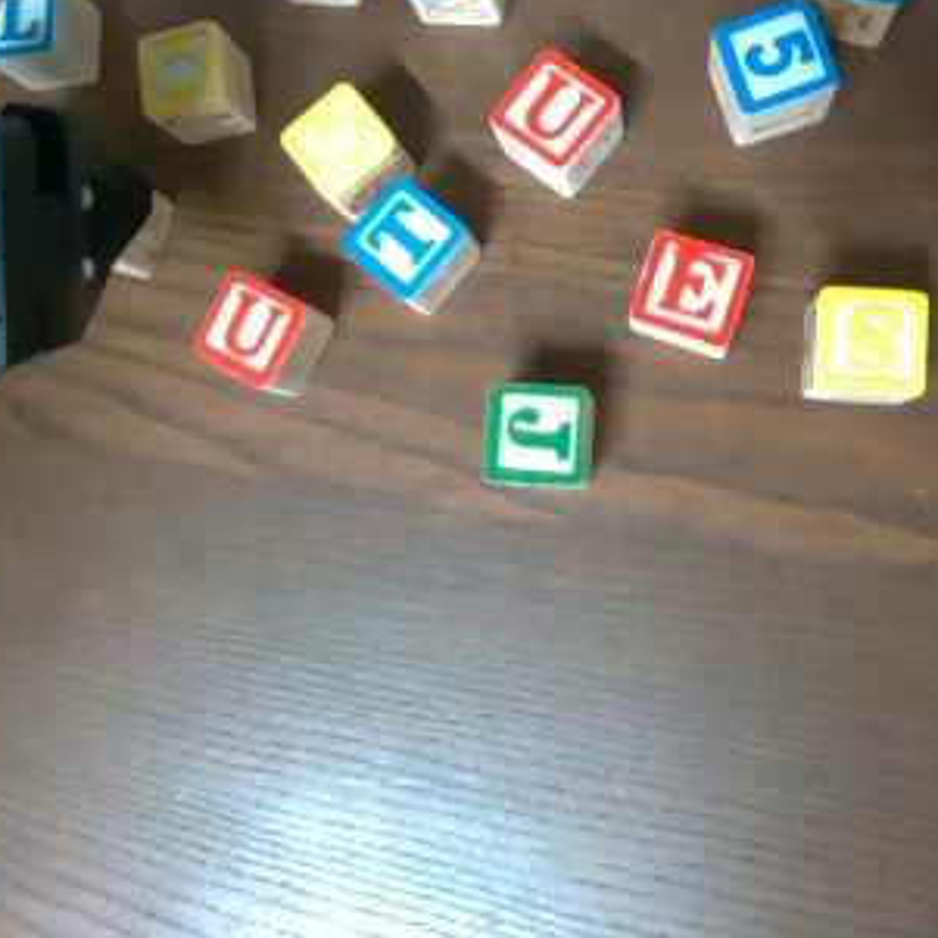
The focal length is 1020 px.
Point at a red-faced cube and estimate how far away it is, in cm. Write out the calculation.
Location: (556, 123)
Edges: (523, 167), (594, 80)
Size in pixels = √((594 - 523)² + (167 - 80)²) = 112 px
Real size ≈ 3.4 cm
Depth = focal length · real size / size in pixels = 1020 · 3.4 / 112 = 31.0 cm
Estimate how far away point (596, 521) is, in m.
0.327
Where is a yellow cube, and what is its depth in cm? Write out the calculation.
Location: (867, 319)
Edges: (804, 341), (925, 349)
Size in pixels = √((925 - 804)² + (349 - 341)²) = 121 px
Real size ≈ 3.3 cm
Depth = focal length · real size / size in pixels = 1020 · 3.3 / 121 = 27.8 cm
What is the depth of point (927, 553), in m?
0.305
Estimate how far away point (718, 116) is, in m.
0.334
